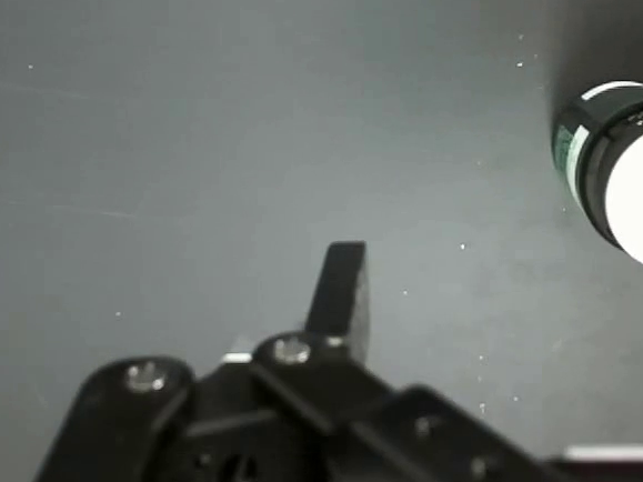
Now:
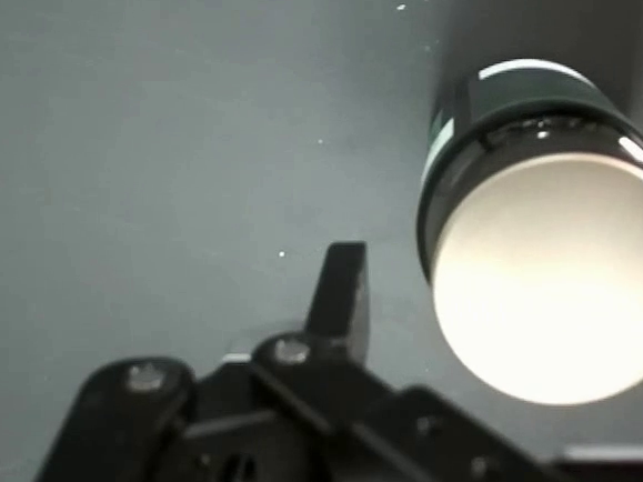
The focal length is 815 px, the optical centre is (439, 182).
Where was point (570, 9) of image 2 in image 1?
[633, 44]
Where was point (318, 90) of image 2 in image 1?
[472, 128]
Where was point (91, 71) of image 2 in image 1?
[319, 143]
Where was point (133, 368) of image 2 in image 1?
on the gripper
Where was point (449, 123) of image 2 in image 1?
[579, 130]
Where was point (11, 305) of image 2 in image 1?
[279, 317]
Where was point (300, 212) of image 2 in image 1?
[471, 215]
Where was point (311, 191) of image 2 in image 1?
[476, 199]
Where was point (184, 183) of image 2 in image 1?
[390, 209]
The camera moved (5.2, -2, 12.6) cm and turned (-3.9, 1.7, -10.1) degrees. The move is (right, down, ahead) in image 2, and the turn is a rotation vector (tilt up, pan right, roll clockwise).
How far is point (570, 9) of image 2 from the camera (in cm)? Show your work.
Same point in image 1: (633, 44)
Lens distortion: small
Corrected for the turn = (633, 44) rotated by (3.9, -1.7, 10.1) degrees = (636, 22)
Parallax in x = 636 − 570 = 66 px
Pixels from centre = 636 − 439 = 197 px
Depth = (focal length × move right − pixels from centre × move ahead) ÷ parallax = (815 × 5.2 − 197 × 12.6) ÷ 66 = (4238 − 2482.2) ÷ 66 = 1755.8 ÷ 66 = 26.6 cm
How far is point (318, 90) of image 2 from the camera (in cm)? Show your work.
Same point in image 1: (472, 128)
Lens distortion: small
Corrected for the turn = (472, 128) rotated by (3.9, -1.7, 10.1) degrees = (462, 77)
Parallax in x = 462 − 318 = 144 px
Pixels from centre = 462 − 439 = 23 px
Depth = (focal length × move right − pixels from centre × move ahead) ÷ parallax = (815 × 5.2 − 23 × 12.6) ÷ 144 = (4238 − 289.8) ÷ 144 = 3948.2 ÷ 144 = 27.4 cm
